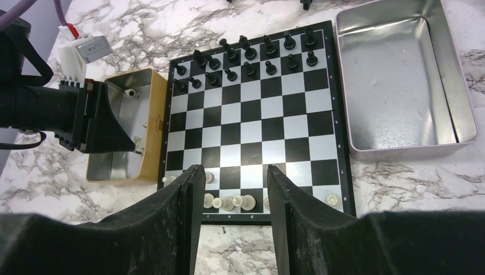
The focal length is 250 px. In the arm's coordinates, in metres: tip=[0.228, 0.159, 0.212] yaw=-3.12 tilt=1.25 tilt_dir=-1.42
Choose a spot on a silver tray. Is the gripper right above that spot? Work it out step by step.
Silver tray: at (411, 121)
Going straight down, the gripper lands at: (295, 201)
Error right in the image ≈ 0.148 m
Error up in the image ≈ 0.086 m
Image right, in the arm's axes = (cos(yaw), sin(yaw)) = (cos(-3.12), sin(-3.12)) = (-1.000, -0.022)
Image up, in the arm's axes = (-sin(yaw), cos(yaw)) = (0.022, -1.000)
Move = error right · image right + error up · image up = 0.148 · (-1.000, -0.022) + 0.086 · (0.022, -1.000) = (-0.146, -0.089) m
Target = tip + move = (0.228, 0.159) + (-0.146, -0.089) = (0.082, 0.070) m
Length of the move = √((-0.146)² + (-0.089)²) = 0.171 m
Lined up (within 0.02 m)? 0.171 ≥ 0.02, so no
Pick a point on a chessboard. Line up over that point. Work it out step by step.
Chessboard: at (255, 117)
Going straight down, the gripper lands at: (295, 201)
Error right in the image ≈ -0.043 m
Error up in the image ≈ 0.118 m
Image right, in the arm's axes = (cos(yaw), sin(yaw)) = (cos(-3.12), sin(-3.12)) = (-1.000, -0.022)
Image up, in the arm's axes = (-sin(yaw), cos(yaw)) = (0.022, -1.000)
Move = error right · image right + error up · image up = -0.043 · (-1.000, -0.022) + 0.118 · (0.022, -1.000) = (0.046, -0.117) m
Target = tip + move = (0.228, 0.159) + (0.046, -0.117) = (0.274, 0.042) m
Length of the move = √(0.046² + (-0.117)²) = 0.126 m
Lined up to begin with (within 0.02 m)? 0.126 ≥ 0.02, so no
